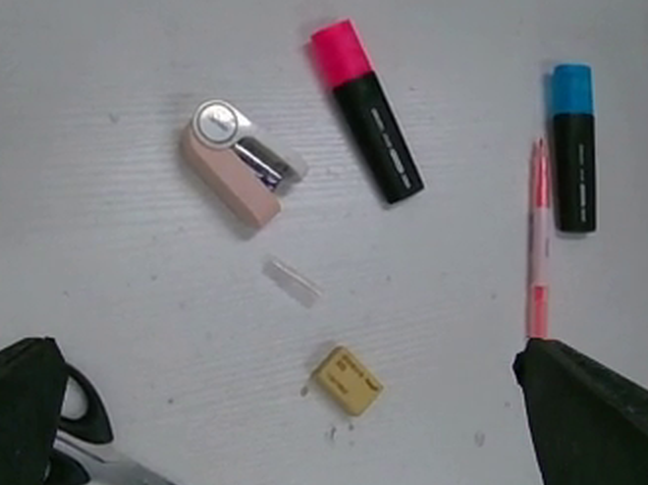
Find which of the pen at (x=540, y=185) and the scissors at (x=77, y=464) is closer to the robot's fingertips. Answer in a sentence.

Considering the pen at (x=540, y=185) and the scissors at (x=77, y=464), the one nearest the gripper tips turns out to be the scissors.

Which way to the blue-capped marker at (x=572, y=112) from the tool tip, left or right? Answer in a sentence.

Relative to the end effector, the blue-capped marker at (x=572, y=112) falls on the right.

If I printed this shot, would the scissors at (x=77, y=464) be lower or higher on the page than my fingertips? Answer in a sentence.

The scissors at (x=77, y=464) is lower in the shot.

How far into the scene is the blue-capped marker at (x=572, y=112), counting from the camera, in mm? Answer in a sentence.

Seen from the camera, the blue-capped marker at (x=572, y=112) lies at a depth of 473 mm.

